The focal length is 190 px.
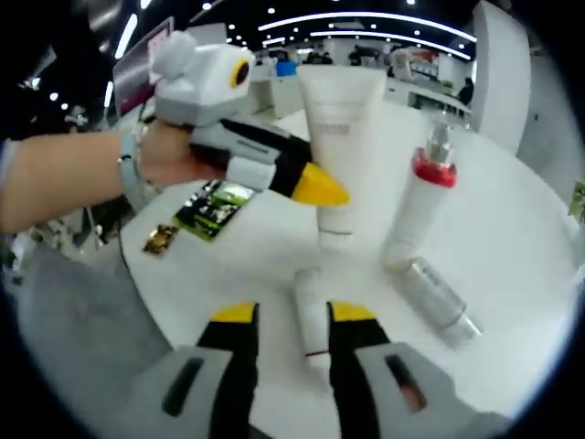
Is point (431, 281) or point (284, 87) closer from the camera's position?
point (431, 281)

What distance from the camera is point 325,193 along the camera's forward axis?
0.142 meters

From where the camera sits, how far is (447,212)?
23.8 centimetres

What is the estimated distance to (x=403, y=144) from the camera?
1.327 ft

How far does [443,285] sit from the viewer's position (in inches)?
5.41

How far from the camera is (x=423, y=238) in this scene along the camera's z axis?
14.6 cm

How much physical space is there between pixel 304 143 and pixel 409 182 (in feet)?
0.338

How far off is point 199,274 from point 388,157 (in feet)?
1.335

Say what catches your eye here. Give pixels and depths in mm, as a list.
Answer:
- red collar [433,170]: 105 mm
- small white tube [313,323]: 142 mm
- silver bottle [440,294]: 134 mm

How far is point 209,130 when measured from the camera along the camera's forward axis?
120 millimetres

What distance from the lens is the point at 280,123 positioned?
562mm

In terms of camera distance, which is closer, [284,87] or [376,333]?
[376,333]

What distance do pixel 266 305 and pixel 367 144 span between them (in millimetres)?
174

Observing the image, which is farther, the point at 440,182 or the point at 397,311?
the point at 397,311

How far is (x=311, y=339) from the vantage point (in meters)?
0.131

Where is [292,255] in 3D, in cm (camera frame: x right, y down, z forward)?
(0.0, 4.4, 22.1)

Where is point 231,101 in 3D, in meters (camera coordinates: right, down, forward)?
(-0.051, -0.097, 0.131)

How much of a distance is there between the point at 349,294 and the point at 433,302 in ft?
0.299
